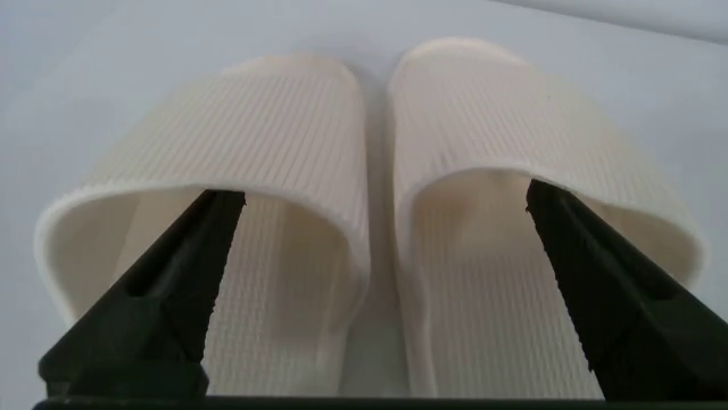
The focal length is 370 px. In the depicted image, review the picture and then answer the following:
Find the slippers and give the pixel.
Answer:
(295, 137)

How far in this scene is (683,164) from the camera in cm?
24.3
